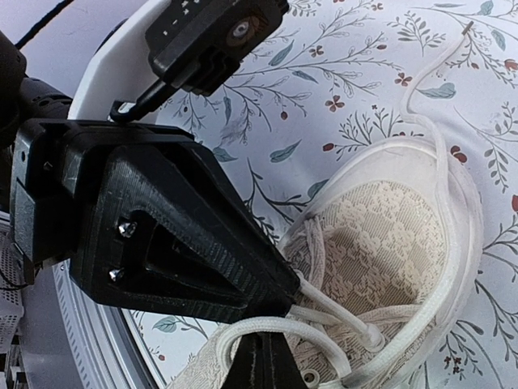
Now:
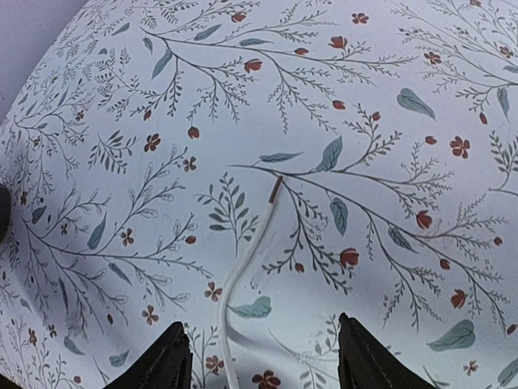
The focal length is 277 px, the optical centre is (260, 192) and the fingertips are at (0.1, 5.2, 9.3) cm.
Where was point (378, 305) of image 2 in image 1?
out of view
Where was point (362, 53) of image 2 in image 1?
out of view
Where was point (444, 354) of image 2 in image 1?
out of view
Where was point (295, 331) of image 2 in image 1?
[477, 111]
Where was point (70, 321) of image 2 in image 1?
[229, 129]
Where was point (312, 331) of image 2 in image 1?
[491, 113]
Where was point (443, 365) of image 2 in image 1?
out of view
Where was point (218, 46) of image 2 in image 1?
out of view
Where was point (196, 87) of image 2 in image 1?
out of view
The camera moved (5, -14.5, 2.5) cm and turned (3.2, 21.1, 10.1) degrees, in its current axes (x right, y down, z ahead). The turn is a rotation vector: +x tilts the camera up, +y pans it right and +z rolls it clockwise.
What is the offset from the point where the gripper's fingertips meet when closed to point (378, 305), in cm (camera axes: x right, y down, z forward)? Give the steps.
In image 1: out of view, so can't triangulate
Depth ~ 14.3 cm
Right of the camera ~ 6.9 cm
Down from the camera ~ 6.6 cm
From the fingertips = (right, down, depth) - fingertips = (6.9, 6.6, 14.3) - (0.1, 5.2, 9.3) = (6.8, 1.4, 5.0) cm
If I closed now, would that point be between the fingertips? no
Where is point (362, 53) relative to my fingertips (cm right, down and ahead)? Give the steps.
In image 1: out of view, so can't triangulate
Depth ~ 19.2 cm
Right of the camera ~ 8.2 cm
Down from the camera ~ -11.1 cm
From the fingertips = (right, down, depth) - fingertips = (8.2, -11.1, 19.2) - (0.1, 5.2, 9.3) = (8.1, -16.3, 9.9) cm
If I closed now, would that point be between the fingertips? no
